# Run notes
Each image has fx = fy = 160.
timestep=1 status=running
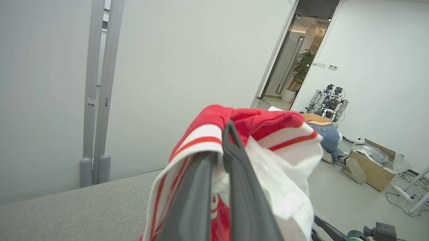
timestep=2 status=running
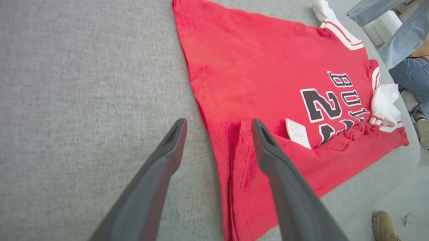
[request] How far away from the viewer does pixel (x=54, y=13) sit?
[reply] About 0.12 m.
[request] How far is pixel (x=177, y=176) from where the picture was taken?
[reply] About 0.12 m.
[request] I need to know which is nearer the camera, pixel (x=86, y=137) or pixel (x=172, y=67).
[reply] Pixel (x=86, y=137).
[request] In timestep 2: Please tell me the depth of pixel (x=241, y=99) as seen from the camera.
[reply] About 0.16 m.
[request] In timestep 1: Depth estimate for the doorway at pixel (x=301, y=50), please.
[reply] About 3.82 m.
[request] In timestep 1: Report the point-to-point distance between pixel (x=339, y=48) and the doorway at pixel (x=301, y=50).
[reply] About 1.13 m.
